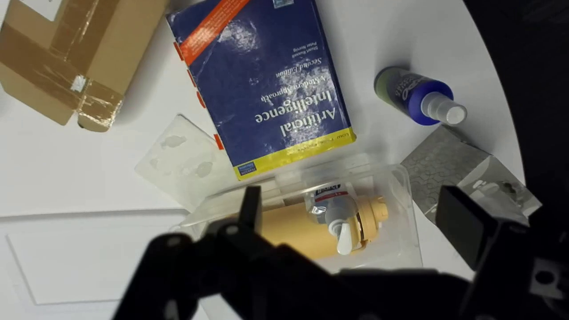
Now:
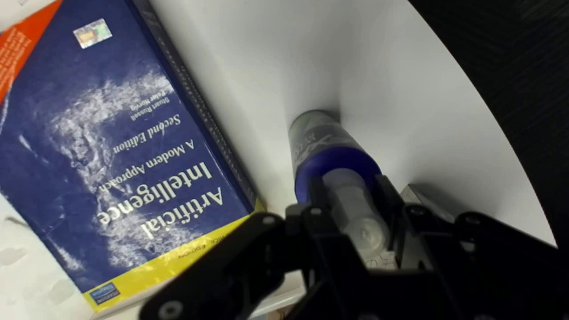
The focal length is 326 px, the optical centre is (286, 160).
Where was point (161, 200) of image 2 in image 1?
[296, 111]
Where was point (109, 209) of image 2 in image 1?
[263, 113]
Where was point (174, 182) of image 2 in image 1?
[307, 101]
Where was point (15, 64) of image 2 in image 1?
[231, 12]
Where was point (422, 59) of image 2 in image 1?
[466, 43]
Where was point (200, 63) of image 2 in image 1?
[329, 27]
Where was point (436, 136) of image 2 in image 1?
[465, 95]
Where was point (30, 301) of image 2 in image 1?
[179, 174]
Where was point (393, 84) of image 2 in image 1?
[445, 57]
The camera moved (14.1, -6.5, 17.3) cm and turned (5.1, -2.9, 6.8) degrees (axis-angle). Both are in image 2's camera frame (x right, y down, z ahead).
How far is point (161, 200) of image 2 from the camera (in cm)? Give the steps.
In image 1: (296, 111)
Lens distortion: small
With the camera's turn undone = (296, 111) rotated by (-5.1, 2.9, -6.8) degrees = (308, 138)
Disparity in x = 308 - 161 = 147 px
Pixels from centre = 308 - 286 = 22 px
Depth = (focal length * move right - pixels from centre * move ahead) / disparity = (326 * 14.1 - 22 * 17.3) / 147 = (4596.6 - 380.6) / 147 = 4216 / 147 = 28.7 cm
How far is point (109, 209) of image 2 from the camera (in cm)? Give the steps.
In image 1: (263, 113)
Lens distortion: small
With the camera's turn undone = (263, 113) rotated by (-5.1, 2.9, -6.8) degrees = (276, 144)
Disparity in x = 276 - 109 = 167 px
Pixels from centre = 276 - 286 = -10 px
Depth = (focal length * move right - pixels from centre * move ahead) / disparity = (326 * 14.1 - (-10) * 17.3) / 167 = (4596.6 - (-173)) / 167 = 4769.6 / 167 = 28.6 cm
